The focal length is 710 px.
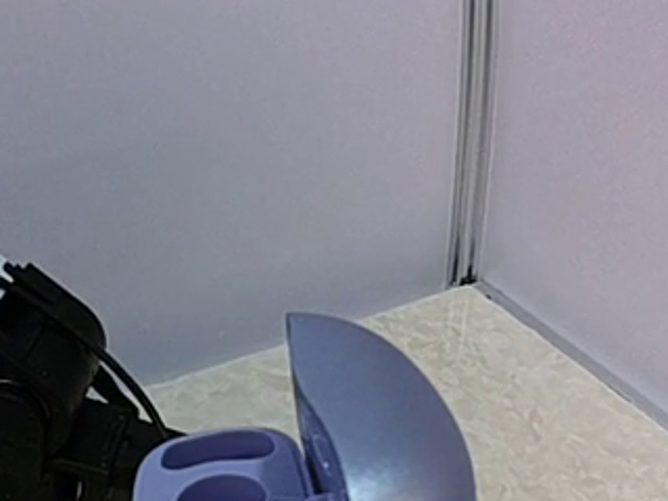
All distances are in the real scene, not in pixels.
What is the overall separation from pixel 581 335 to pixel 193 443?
75.3cm

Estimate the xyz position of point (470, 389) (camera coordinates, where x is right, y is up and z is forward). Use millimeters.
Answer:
(142, -140, 715)

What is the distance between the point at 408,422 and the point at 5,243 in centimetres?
62.5

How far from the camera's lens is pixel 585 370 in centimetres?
74.7

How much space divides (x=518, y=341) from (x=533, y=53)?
323 millimetres

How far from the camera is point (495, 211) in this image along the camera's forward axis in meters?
0.884

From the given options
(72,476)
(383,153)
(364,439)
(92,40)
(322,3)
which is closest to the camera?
(364,439)

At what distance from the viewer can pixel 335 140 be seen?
2.553 feet

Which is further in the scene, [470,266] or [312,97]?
[470,266]

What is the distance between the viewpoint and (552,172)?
78.4cm

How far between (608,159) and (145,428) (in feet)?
1.820

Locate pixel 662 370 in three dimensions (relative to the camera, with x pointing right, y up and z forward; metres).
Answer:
(0.350, -0.119, 0.694)

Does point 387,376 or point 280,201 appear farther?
point 280,201

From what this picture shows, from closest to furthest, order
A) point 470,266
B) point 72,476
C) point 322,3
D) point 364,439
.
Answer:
point 364,439, point 72,476, point 322,3, point 470,266

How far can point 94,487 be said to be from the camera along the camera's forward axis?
332mm

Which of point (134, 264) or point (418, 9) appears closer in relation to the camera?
point (134, 264)

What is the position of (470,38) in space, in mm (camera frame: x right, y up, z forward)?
(165, 249, 811)

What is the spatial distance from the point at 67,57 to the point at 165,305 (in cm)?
28.7

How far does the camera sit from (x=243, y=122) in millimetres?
710

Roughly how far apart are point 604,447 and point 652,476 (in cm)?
5.7

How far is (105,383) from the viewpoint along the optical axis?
37.6 centimetres

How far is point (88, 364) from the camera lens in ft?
1.103

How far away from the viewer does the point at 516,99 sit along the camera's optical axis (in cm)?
80.2
